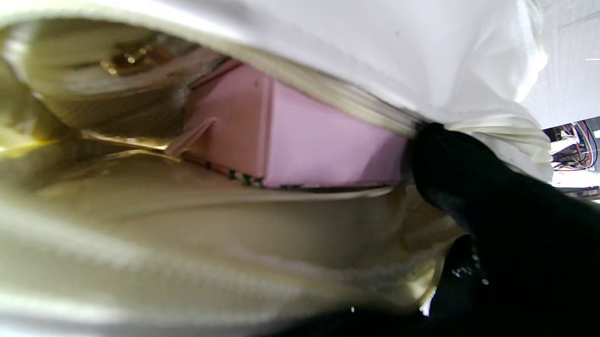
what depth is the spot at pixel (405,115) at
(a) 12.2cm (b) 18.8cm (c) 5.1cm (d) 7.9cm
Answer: (d) 7.9cm
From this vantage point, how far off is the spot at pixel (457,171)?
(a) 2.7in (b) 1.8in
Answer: (a) 2.7in
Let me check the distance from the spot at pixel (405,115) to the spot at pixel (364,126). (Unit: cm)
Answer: 1.5cm
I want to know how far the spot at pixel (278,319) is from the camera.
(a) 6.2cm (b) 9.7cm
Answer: (a) 6.2cm
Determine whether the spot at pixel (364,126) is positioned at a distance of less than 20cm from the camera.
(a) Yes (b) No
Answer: (a) Yes
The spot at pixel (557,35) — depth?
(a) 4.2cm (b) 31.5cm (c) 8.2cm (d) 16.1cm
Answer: (d) 16.1cm
